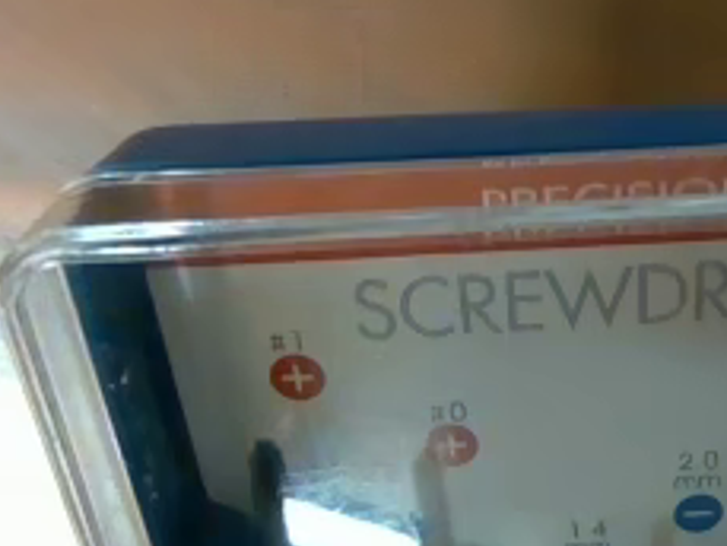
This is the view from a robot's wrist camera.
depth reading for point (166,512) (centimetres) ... 7
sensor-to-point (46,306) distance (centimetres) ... 7
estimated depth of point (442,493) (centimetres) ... 7
